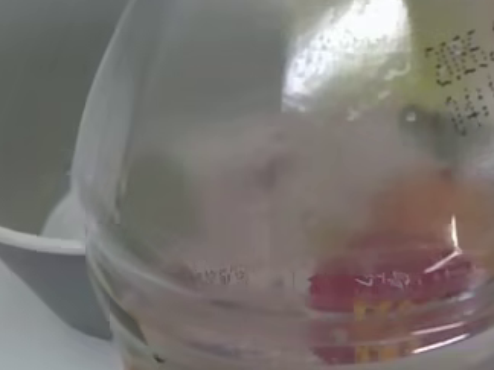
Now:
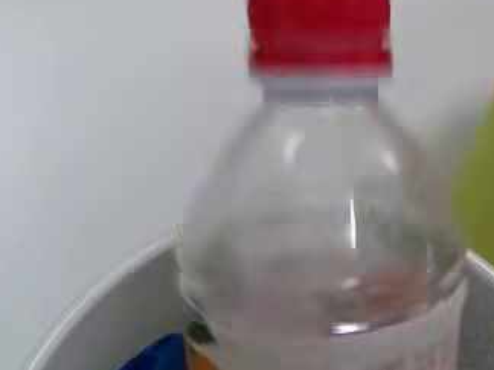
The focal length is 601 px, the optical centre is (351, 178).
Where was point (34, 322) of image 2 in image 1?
out of view
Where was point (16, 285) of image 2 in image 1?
out of view
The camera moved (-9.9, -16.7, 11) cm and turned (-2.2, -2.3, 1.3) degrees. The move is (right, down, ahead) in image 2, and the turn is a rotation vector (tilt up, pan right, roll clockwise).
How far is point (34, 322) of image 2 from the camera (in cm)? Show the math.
Match in image 1: out of view, so can't triangulate
Depth ≈ 41.7 cm
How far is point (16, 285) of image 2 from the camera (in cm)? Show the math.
Match in image 1: out of view, so can't triangulate
Depth ≈ 42.6 cm
